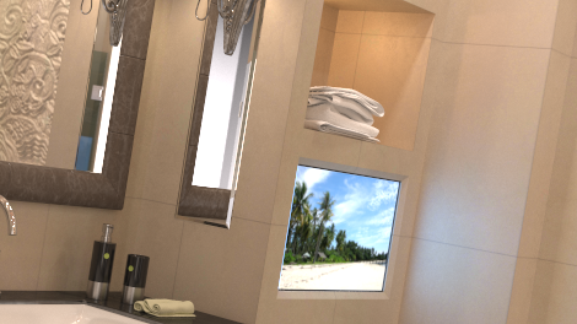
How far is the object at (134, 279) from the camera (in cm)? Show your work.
Opposite edges: (138, 254), (130, 306)
Real span ≈ 14.4 cm
Apparent span = √((138 - 130)² + (306 - 254)²) = 53 px
Focal length ≈ 1090 px
Depth = focal length · real span / apparent span = 1090 · 14.4 / 53 = 296.2 cm
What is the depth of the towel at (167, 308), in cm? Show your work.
Opposite edges: (132, 306), (194, 308)
Real span ≈ 16.5 cm
Apparent span = √((194 - 132)² + (308 - 306)²) = 62 px
Depth = focal length · real span / apparent span = 1090 · 16.5 / 62 = 290.1 cm
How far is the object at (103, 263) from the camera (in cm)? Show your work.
Opposite edges: (108, 224), (95, 302)
Real span ≈ 21.9 cm
Apparent span = √((108 - 95)² + (302 - 224)²) = 79 px
Depth = focal length · real span / apparent span = 1090 · 21.9 / 79 = 302.2 cm
